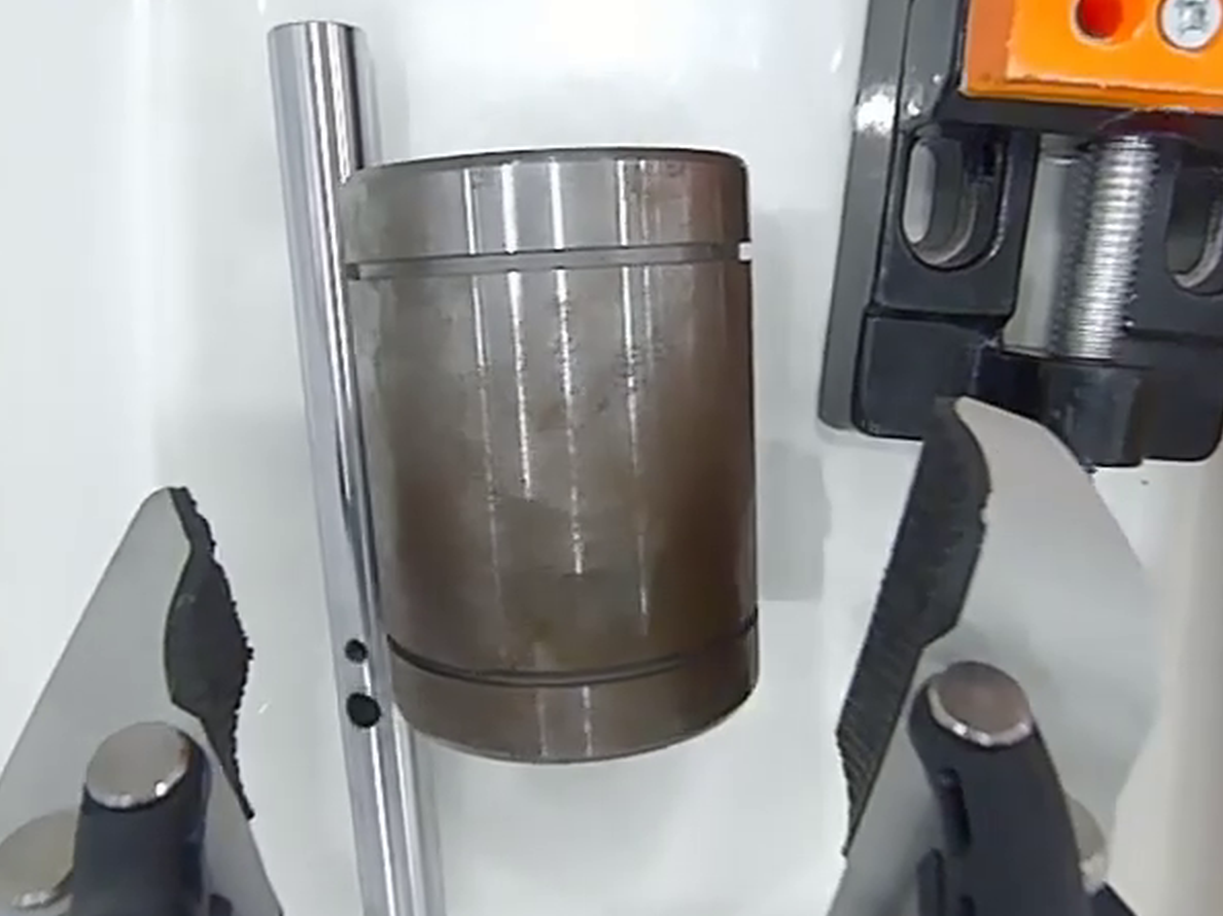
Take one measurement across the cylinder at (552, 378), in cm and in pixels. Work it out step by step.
Actual size ≈ 7.3 cm
Endpoints: (541, 152), (571, 758)
Size in the image = √((571 - 541)² + (758 - 152)²) = 607 px
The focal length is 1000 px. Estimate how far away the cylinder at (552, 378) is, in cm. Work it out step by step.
Distance from the camera = focal length · actual size / size in the image = 1000 · 7.3 / 607 = 12.0 cm
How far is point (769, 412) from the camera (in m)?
0.165
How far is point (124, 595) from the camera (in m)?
0.103
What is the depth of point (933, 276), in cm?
14.0
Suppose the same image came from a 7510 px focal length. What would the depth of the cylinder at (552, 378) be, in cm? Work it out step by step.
Distance from the camera = focal length · actual size / size in the image = 7510 · 7.3 / 607 = 90.3 cm
